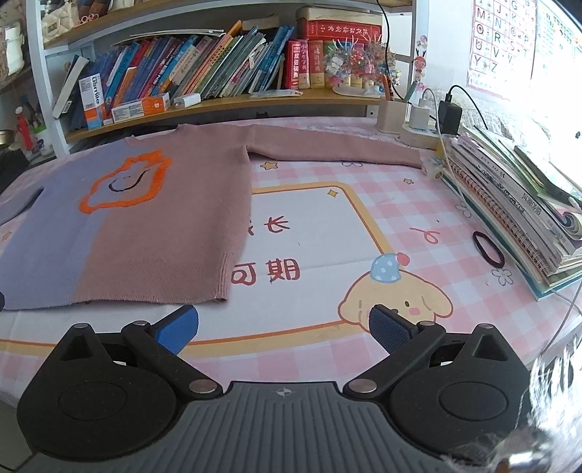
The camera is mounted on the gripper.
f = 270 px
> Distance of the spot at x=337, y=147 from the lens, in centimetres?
42.1 cm
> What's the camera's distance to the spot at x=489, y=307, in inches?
7.6 in
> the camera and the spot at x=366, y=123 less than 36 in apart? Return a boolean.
true
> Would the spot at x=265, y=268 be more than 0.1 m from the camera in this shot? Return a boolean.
true
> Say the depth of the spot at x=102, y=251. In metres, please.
0.243 m
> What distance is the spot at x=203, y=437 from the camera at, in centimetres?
4.0 cm
